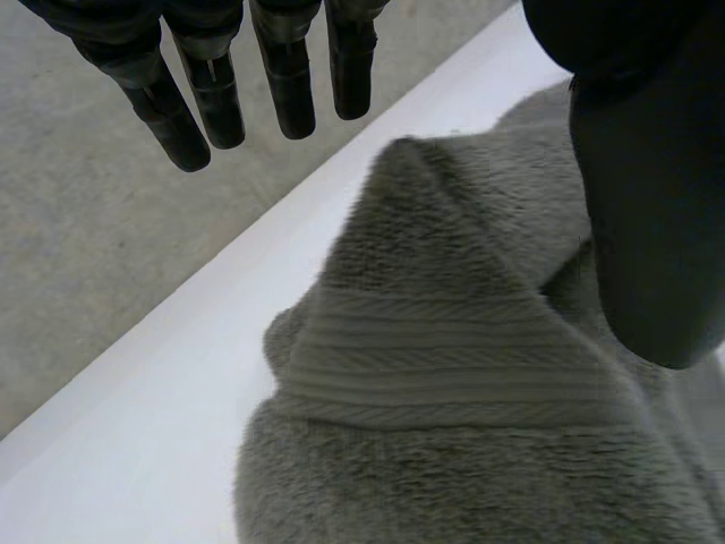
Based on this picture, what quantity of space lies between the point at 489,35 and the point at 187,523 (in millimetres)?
868

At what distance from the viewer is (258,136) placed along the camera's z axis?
0.692 m

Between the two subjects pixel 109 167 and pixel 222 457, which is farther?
pixel 109 167

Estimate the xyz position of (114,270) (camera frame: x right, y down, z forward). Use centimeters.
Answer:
(-35.5, -0.8, 63.1)

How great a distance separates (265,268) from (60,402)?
33.6 cm

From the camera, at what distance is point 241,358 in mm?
445

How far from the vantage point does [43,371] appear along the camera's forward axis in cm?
61.4

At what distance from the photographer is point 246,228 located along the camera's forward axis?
27.89 inches

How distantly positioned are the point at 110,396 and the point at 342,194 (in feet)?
1.271

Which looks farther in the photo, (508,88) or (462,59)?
(462,59)

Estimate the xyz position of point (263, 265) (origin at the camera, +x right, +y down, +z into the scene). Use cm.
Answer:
(-13.0, -1.3, 57.7)

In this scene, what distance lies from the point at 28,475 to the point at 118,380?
0.128 m

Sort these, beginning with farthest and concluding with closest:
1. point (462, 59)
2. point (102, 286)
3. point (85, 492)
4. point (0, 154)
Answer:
point (462, 59) → point (102, 286) → point (0, 154) → point (85, 492)

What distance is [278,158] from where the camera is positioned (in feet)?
2.341

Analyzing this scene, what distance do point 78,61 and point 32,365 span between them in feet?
1.344

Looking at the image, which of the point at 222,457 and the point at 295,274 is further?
the point at 295,274

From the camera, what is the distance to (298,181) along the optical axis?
73.7cm

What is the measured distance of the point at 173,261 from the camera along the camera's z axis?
26.26 inches

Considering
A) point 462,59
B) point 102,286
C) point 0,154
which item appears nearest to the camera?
point 0,154

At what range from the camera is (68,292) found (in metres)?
0.609

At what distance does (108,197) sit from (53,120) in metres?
0.110

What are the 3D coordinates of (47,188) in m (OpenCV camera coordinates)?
(-0.411, -0.113, 0.572)

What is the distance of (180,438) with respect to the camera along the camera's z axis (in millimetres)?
400
